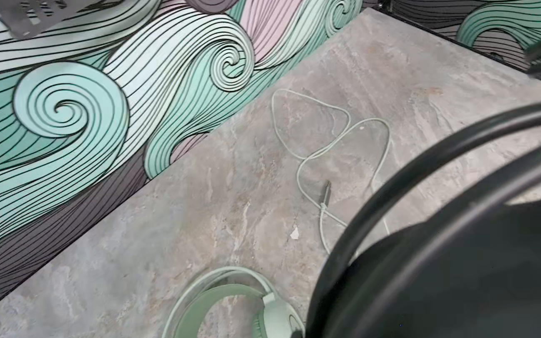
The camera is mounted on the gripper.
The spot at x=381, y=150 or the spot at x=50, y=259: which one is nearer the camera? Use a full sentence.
Weighing the spot at x=381, y=150 against the spot at x=50, y=259 for camera distance, the nearer is the spot at x=381, y=150.
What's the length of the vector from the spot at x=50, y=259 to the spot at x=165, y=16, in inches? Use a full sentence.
Measured in 3D, the distance from the spot at x=50, y=259 to the spot at x=165, y=16 is 19.6 inches.
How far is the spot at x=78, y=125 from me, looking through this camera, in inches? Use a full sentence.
Relative to the camera, the spot at x=78, y=125 sits at a depth of 21.0 inches.
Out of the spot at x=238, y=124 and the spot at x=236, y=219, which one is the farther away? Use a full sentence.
Of the spot at x=238, y=124 and the spot at x=236, y=219, the one with the larger depth is the spot at x=238, y=124.
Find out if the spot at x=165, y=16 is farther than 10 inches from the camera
yes
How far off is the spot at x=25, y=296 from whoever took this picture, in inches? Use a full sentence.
The scene depth at the spot at x=25, y=296 is 22.5 inches.
